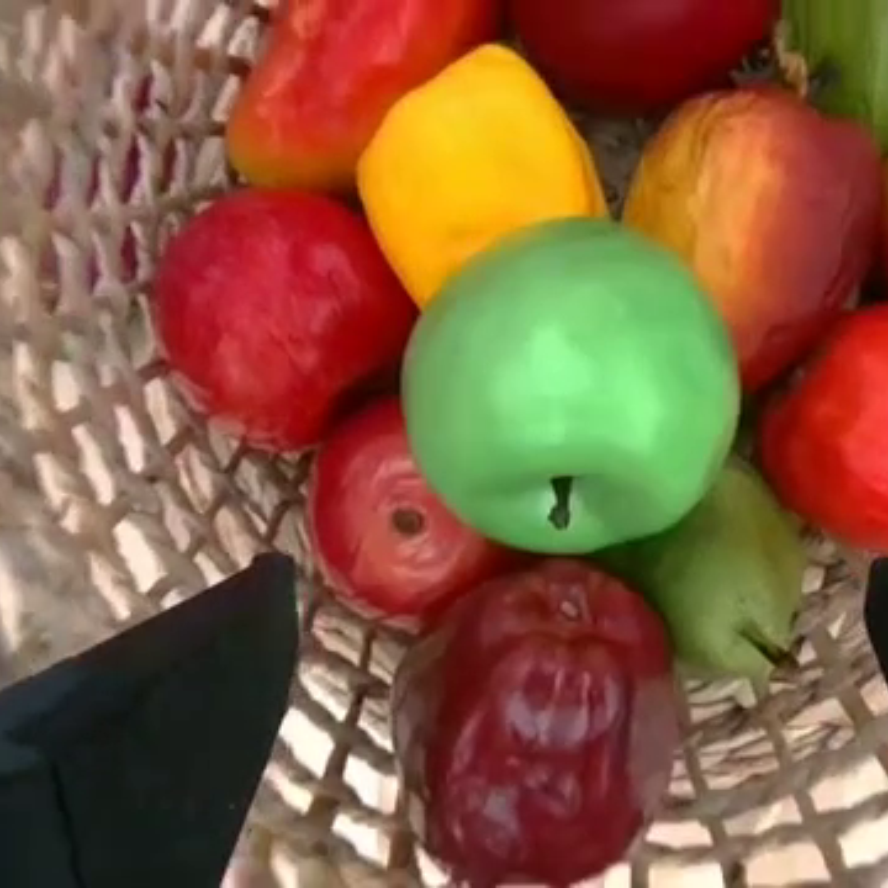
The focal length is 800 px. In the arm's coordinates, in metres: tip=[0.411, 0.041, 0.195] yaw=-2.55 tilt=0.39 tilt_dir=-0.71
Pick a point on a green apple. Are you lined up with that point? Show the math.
Green apple: pixel (571, 383)
Spot straight below the gripper: (599, 527)
Gap right in the image ≈ -0.006 m
Gap up in the image ≈ 0.033 m
Image right, in the arm's axes = (cos(yaw), sin(yaw)) = (cos(-2.55), sin(-2.55)) = (-0.830, -0.558)
Image up, in the arm's axes = (-sin(yaw), cos(yaw)) = (0.558, -0.830)
Move = gap right × image right + gap up × image up = -0.006 × (-0.830, -0.558) + 0.033 × (0.558, -0.830) = (0.023, -0.024) m
Goal = tip + move = (0.411, 0.041) + (0.023, -0.024) = (0.434, 0.017) m
Distance to move = √(0.023² + (-0.024)²) = 0.033 m
Lined up (within 0.02 m)? 0.033 ≥ 0.02, so no
